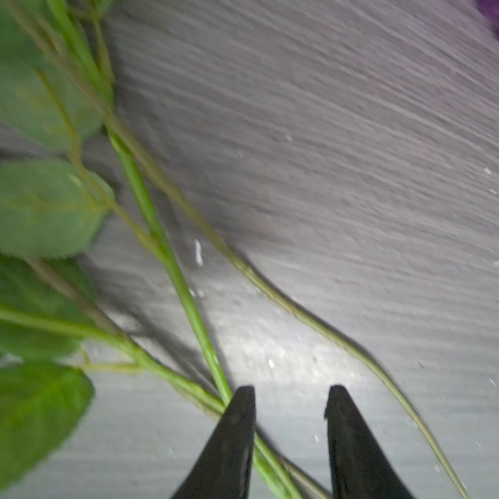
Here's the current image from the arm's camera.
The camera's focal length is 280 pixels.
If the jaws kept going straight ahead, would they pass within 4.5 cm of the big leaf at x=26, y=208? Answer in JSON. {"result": false}
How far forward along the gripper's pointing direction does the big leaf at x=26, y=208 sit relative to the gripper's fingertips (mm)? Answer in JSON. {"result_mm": 31}
